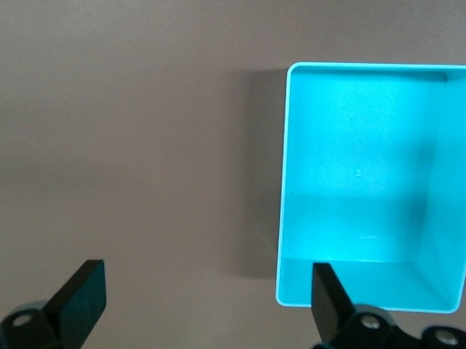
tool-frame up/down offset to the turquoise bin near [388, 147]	Up 1 cm.
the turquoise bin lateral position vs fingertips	Right 24 cm.
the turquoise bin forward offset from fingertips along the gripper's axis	35 cm.
